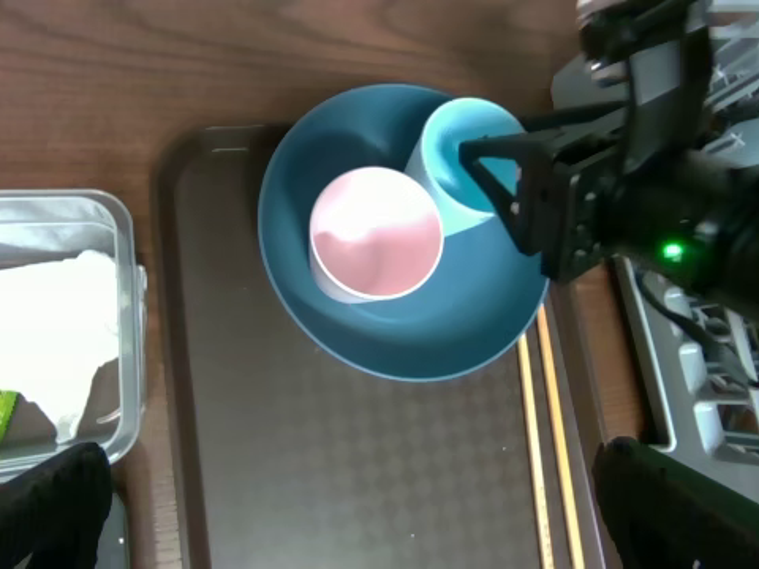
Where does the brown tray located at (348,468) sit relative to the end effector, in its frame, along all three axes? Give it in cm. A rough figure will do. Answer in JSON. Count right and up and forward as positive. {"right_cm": 0, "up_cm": -19, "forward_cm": 18}
